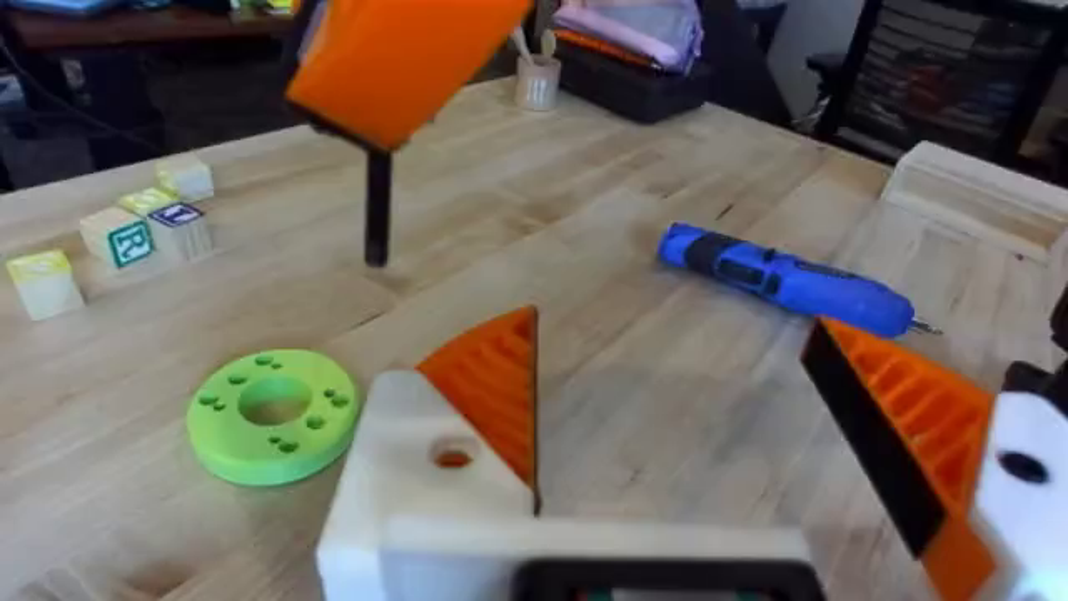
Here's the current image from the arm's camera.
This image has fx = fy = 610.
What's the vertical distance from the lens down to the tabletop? 11.4 inches.
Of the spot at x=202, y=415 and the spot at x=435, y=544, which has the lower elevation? The spot at x=202, y=415.
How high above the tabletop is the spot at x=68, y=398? 0.0 inches.
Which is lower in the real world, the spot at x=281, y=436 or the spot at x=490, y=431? The spot at x=281, y=436.
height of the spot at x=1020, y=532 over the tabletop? 9.0 inches.
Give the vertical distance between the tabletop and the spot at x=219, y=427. 0.8 inches.
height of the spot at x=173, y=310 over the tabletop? 0.0 inches.
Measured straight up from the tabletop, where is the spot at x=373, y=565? 8.7 inches.
